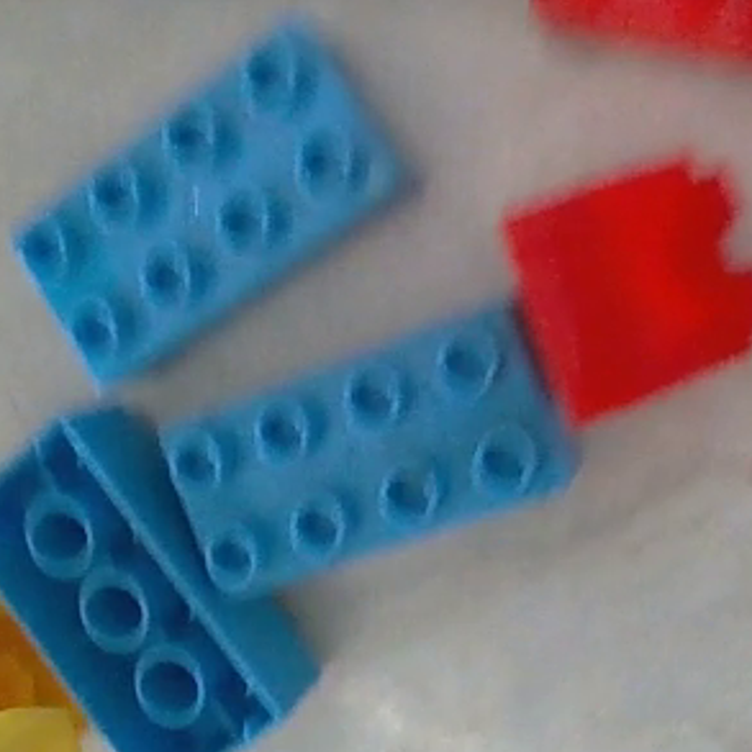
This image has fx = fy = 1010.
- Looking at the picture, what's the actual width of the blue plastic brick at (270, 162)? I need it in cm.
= 3.2
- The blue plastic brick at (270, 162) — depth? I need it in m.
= 0.161
